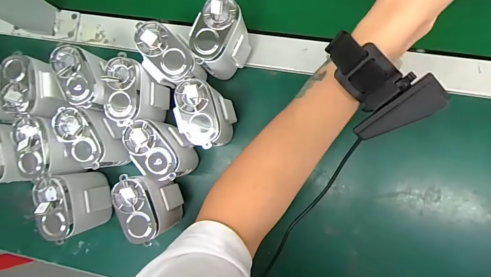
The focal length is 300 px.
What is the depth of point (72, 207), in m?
0.330
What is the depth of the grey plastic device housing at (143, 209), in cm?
33.5
